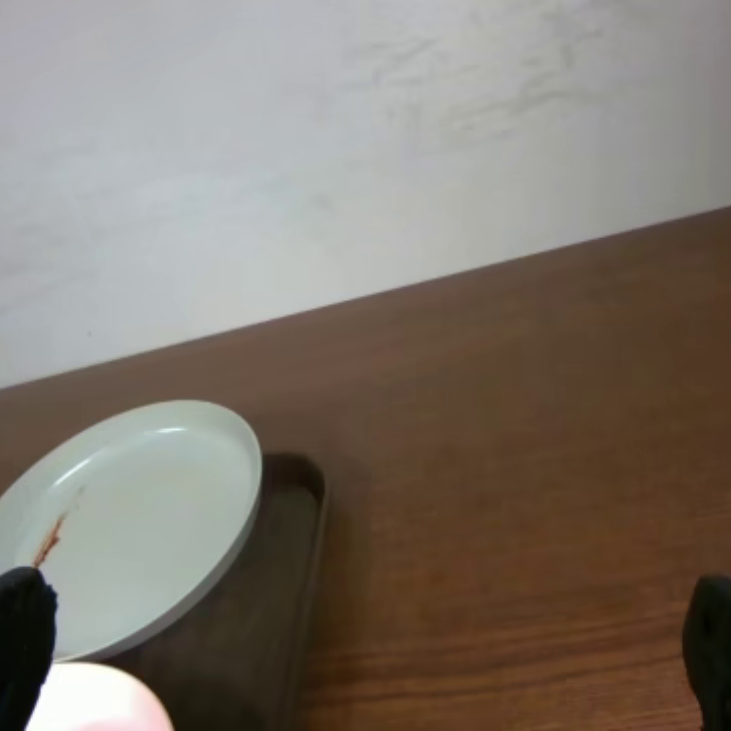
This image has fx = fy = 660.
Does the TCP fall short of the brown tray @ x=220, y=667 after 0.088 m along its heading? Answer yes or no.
yes
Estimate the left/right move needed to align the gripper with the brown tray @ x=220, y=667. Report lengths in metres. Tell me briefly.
About 0.068 m to the left, I think.
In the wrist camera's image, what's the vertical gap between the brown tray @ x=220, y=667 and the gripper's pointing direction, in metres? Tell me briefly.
Shift 0.183 m down to line up.
